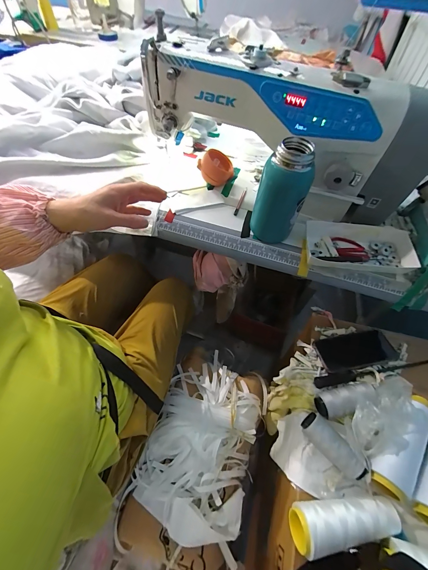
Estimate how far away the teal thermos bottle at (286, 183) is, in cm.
43.5
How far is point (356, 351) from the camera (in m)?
0.549
